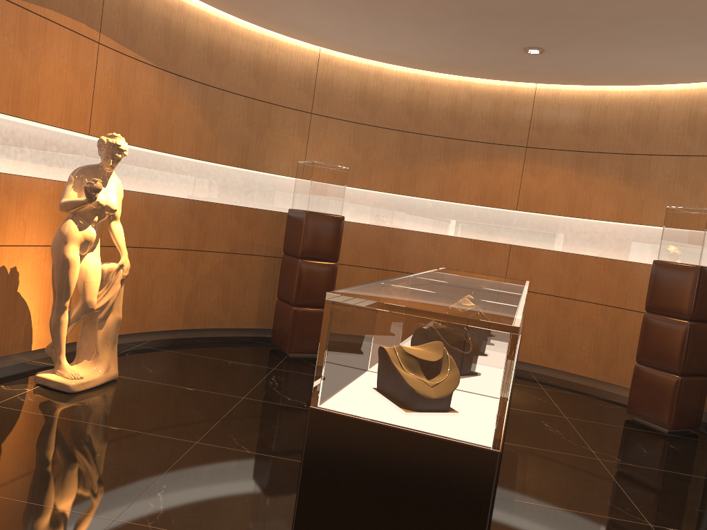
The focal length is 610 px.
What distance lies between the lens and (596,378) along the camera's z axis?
678cm

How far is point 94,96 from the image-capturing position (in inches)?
197

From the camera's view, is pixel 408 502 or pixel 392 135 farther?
pixel 392 135

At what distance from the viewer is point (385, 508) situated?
1899 millimetres

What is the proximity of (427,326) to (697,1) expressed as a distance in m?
3.84

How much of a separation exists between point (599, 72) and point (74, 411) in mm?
5671

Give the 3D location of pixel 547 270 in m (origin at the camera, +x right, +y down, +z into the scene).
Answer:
(2.24, 0.06, 7.08)

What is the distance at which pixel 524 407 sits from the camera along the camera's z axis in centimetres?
558

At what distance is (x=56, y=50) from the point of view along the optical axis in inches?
180

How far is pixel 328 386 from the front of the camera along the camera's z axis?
1949 millimetres

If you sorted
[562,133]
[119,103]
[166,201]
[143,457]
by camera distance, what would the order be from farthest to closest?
[562,133] → [166,201] → [119,103] → [143,457]

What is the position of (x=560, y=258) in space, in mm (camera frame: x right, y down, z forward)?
(2370, -75, 7016)

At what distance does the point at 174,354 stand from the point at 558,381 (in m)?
4.17

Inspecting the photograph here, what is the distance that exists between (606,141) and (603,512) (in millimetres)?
4493

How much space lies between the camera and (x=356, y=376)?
75.6 inches

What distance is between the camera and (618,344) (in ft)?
21.8

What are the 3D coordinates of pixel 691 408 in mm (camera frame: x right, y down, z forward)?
(3005, 1274, 5445)

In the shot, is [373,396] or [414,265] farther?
[414,265]

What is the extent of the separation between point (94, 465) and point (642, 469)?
3624mm

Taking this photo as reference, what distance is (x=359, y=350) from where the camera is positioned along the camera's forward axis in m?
1.92

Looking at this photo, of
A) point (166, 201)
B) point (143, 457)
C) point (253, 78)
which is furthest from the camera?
point (253, 78)

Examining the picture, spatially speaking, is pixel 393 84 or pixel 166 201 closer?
pixel 166 201

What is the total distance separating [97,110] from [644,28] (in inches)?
177
